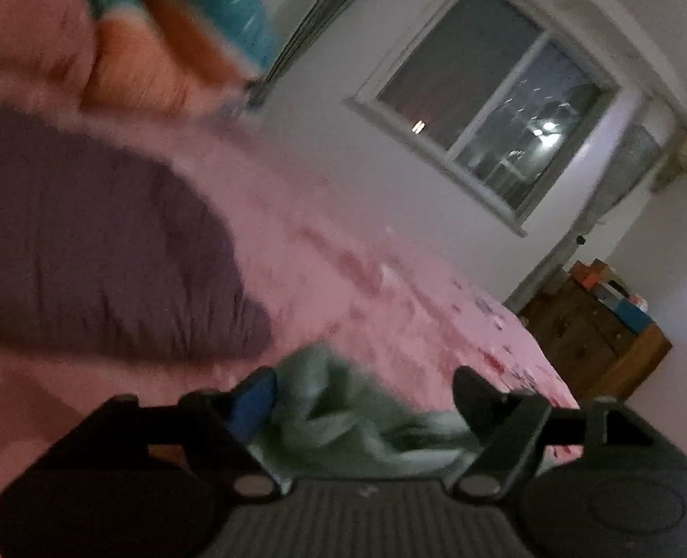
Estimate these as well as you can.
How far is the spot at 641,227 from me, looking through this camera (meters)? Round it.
1.99
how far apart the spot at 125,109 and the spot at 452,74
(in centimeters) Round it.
211
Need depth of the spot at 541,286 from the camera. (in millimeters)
2301
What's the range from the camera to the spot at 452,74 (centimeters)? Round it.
214
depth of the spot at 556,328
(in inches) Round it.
79
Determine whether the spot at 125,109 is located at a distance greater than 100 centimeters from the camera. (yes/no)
No
